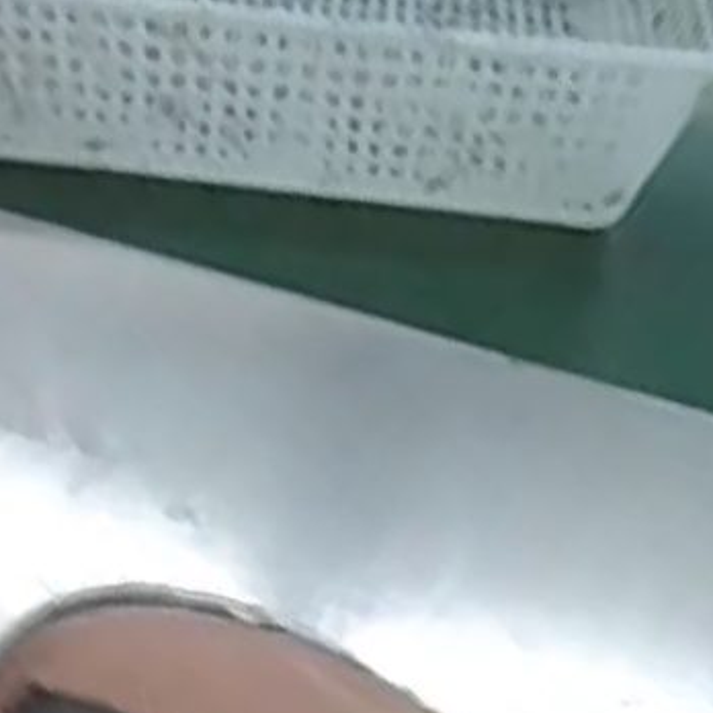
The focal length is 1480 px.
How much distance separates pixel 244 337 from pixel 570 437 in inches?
5.13

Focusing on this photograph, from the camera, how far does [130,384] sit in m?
0.552

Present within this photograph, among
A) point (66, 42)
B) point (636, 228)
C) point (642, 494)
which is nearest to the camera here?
point (642, 494)

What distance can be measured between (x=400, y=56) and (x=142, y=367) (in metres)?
0.173

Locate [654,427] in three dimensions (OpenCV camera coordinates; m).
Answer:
(0.109, 0.026, 0.556)

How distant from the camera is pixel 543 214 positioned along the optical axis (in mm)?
693

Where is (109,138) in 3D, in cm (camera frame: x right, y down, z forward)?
(-11.2, -9.9, 66.7)

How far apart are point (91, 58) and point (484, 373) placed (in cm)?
21.8

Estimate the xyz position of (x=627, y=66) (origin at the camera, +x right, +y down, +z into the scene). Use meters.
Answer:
(0.111, -0.119, 0.620)

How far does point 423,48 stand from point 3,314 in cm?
20.3

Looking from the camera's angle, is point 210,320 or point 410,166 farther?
point 410,166

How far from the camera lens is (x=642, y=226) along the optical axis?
736 mm

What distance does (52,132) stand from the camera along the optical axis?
66.9cm

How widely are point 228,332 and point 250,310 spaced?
0.057 feet

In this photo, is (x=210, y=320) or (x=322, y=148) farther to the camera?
(x=322, y=148)

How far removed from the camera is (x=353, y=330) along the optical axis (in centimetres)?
58.7

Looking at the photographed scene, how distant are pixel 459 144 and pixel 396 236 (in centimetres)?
8.0

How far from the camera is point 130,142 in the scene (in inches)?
26.33

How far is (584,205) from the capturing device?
27.09 inches

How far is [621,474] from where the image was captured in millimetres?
541

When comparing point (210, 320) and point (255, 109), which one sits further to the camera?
point (255, 109)

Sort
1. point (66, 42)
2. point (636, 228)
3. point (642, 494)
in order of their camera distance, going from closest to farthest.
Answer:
point (642, 494) → point (66, 42) → point (636, 228)

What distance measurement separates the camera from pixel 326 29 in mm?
608
